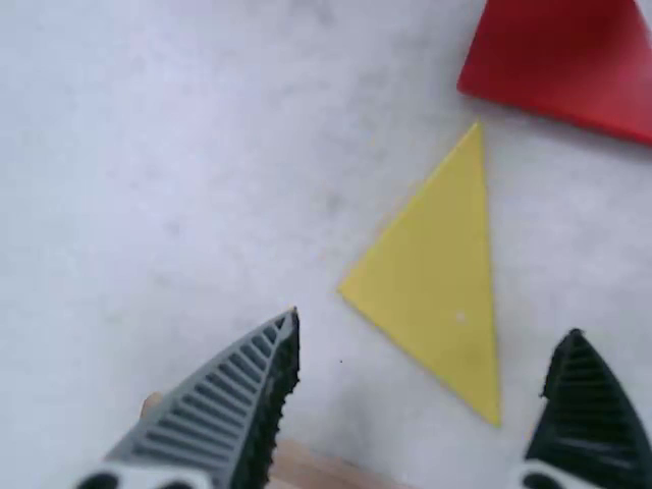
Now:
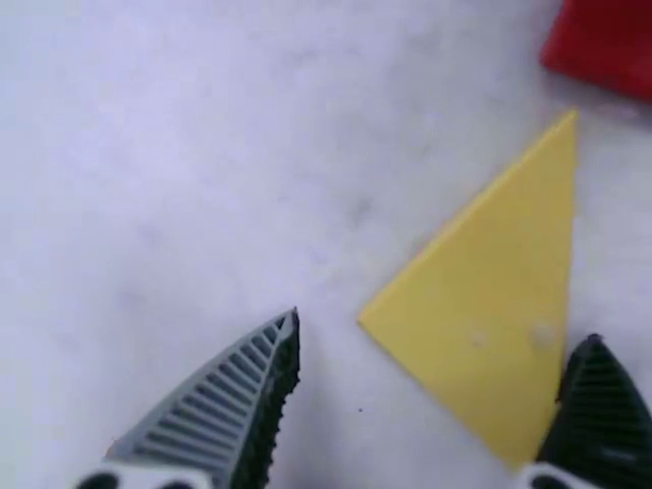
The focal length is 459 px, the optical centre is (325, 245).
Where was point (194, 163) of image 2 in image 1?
[208, 174]
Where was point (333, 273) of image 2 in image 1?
[316, 254]
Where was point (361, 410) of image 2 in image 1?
[341, 361]
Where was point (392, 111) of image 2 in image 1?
[354, 129]
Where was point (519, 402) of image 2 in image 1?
[461, 348]
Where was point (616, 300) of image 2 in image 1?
[529, 264]
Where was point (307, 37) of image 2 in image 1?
[289, 78]
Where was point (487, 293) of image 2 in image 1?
[432, 264]
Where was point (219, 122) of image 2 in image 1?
[227, 143]
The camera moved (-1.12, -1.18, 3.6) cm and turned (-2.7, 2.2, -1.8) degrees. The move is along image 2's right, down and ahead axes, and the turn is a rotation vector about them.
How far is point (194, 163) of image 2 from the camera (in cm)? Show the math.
In image 1: (208, 174)
Lens distortion: small
Without the rotation = (208, 174) rotated by (2.7, -2.2, 1.8) degrees = (191, 147)
Disparity in y = 147 − 163 = -16 px
Pixels from centre = 147 − 245 = -98 px
Depth = (focal length × move down − pixels from centre × move ahead) / disparity = (459 × (-1.18) − (-98) × 3.6) / (-16) = (-541.62 − (-352.8)) / (-16) = -188.82 / (-16) = 11.8 cm
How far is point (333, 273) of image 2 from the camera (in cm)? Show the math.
In image 1: (316, 254)
Lens distortion: small
Without the rotation = (316, 254) rotated by (2.7, -2.2, 1.8) degrees = (298, 232)
Disparity in y = 232 − 273 = -41 px
Pixels from centre = 232 − 245 = -13 px
Depth = (focal length × move down − pixels from centre × move ahead) / disparity = (459 × (-1.18) − (-13) × 3.6) / (-41) = (-541.62 − (-46.8)) / (-41) = -494.82 / (-41) = 12.1 cm
